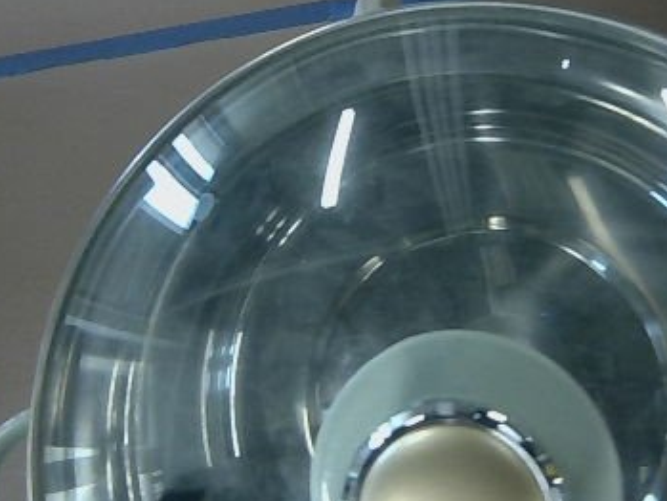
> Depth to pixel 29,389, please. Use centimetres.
Pixel 29,389 sits about 41.5 centimetres away.
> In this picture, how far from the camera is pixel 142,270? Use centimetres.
That's 27.1 centimetres.
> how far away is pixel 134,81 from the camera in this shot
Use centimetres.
Pixel 134,81 sits about 40.5 centimetres away.
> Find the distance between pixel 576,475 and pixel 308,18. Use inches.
My estimate is 10.0 inches.
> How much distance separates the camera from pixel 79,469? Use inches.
10.5 inches from the camera.
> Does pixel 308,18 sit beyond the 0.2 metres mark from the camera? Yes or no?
yes
